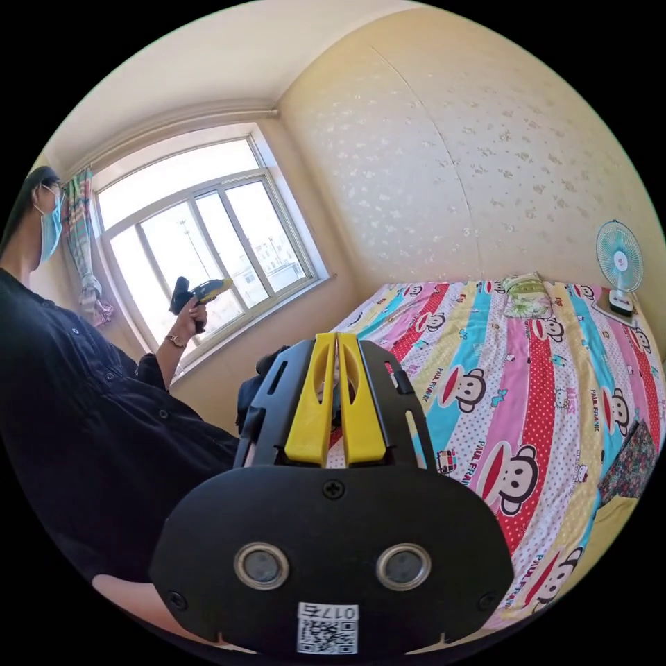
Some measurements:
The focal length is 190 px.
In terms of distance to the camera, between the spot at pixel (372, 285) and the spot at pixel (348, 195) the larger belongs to the spot at pixel (372, 285).
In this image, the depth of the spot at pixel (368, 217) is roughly 1.33 m.
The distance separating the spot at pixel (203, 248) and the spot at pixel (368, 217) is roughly 1.28 m.
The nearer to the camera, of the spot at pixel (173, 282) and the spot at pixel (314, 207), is the spot at pixel (173, 282).
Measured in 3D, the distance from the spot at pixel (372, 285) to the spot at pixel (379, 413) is 1.75 m.
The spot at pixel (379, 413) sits 0.07 m from the camera.
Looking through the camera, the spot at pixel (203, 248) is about 1.19 m away.
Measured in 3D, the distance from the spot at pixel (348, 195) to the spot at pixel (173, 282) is 1.49 m.
